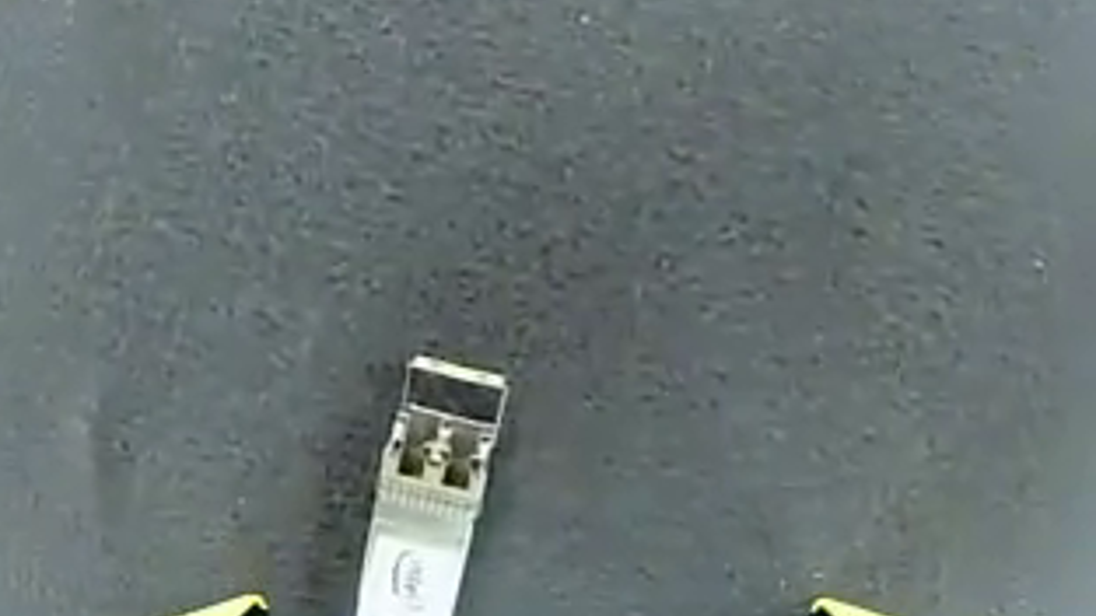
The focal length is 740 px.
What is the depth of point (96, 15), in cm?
9.8
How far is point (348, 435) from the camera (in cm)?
10.1
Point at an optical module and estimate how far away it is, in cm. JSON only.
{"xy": [418, 607], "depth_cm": 9.6}
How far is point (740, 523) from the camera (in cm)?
10.1
